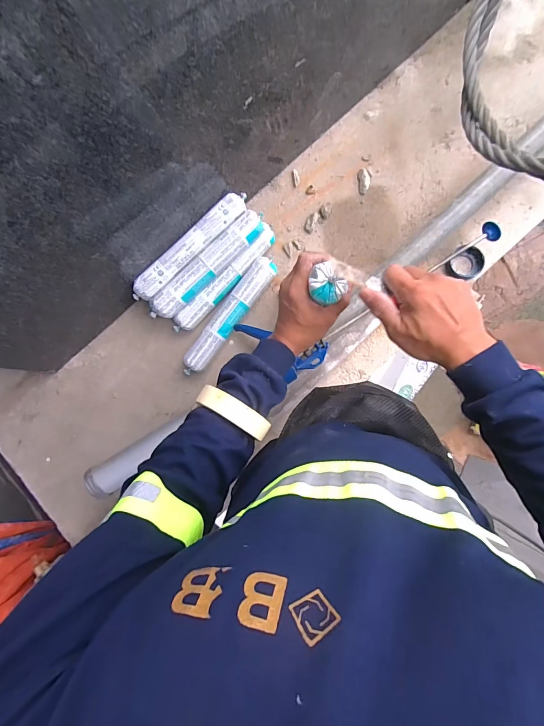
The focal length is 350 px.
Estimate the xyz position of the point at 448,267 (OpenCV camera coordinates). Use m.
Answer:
(0.349, -0.188, 0.694)

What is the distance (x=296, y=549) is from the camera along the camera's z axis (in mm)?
225

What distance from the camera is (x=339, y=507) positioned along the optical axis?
10.24 inches

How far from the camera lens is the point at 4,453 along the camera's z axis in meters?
0.73

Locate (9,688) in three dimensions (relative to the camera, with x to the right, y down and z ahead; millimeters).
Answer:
(-133, 165, 177)

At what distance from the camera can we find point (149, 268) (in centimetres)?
66.1

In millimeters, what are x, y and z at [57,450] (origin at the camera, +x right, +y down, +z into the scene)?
(-450, 184, 732)

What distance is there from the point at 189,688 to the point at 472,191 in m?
0.79

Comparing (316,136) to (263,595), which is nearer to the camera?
(263,595)

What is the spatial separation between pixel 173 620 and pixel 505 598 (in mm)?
185

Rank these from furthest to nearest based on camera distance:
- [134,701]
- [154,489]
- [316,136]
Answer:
[316,136], [154,489], [134,701]

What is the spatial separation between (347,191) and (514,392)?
0.57m

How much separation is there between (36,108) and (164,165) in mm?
187

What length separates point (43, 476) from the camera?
72.1cm

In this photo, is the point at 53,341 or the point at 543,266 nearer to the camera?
the point at 53,341

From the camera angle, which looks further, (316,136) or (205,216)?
(316,136)

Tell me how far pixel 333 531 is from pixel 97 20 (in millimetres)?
480

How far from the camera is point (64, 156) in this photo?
0.39 m

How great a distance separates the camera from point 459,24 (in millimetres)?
754

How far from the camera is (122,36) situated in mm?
344

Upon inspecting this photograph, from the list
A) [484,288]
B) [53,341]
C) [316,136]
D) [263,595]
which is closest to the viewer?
[263,595]

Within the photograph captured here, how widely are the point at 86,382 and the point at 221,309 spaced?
327mm

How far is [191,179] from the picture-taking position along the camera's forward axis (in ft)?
1.88
